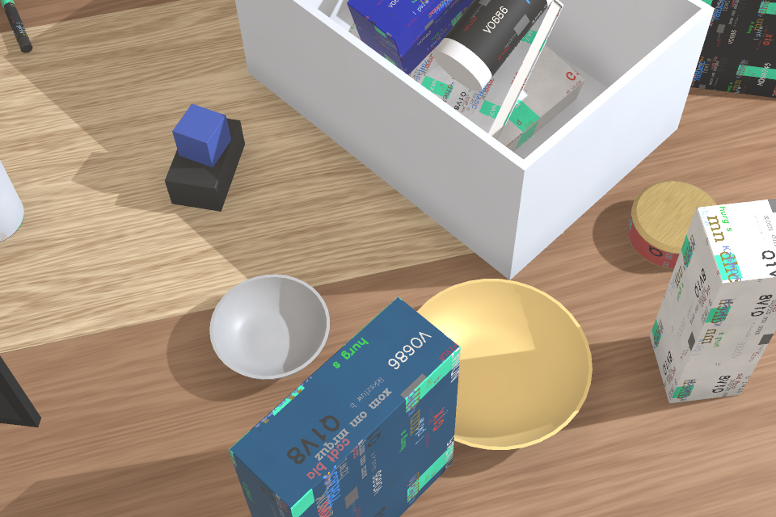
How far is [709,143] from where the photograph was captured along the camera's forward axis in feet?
3.739

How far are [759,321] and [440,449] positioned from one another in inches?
10.69

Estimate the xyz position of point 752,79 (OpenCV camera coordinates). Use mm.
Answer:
(380, -186, 1154)

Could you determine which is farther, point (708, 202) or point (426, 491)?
point (708, 202)

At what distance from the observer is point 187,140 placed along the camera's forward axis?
1.063 meters

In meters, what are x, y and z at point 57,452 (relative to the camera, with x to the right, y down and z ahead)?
(-0.288, 0.170, 0.967)

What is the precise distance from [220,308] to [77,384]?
0.145 m

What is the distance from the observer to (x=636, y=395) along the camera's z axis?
38.79 inches

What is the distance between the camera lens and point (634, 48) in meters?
1.109

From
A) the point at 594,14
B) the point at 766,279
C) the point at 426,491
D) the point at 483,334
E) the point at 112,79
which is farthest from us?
the point at 112,79

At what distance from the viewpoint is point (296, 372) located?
0.976m

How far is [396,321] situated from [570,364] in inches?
9.95

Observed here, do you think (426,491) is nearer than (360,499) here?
No

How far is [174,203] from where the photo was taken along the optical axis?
1.108 metres

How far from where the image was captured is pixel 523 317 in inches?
39.96

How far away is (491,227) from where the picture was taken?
3.328ft

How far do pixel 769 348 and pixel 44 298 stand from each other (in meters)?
0.676
